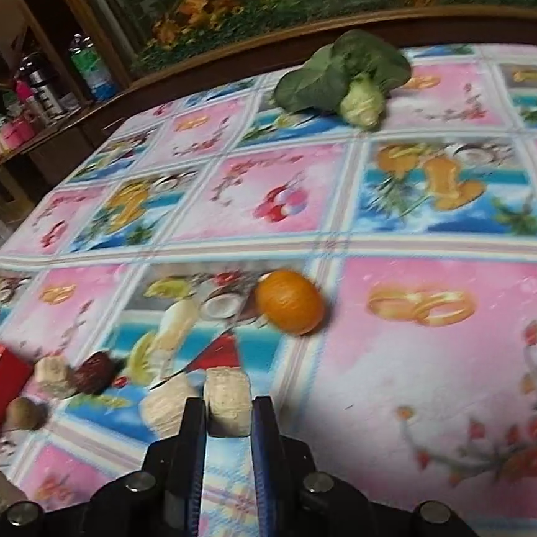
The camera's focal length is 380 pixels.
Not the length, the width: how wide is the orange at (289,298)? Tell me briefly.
Somewhere near 1.3 inches.
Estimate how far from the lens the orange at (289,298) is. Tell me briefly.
6.5 inches, roughly.
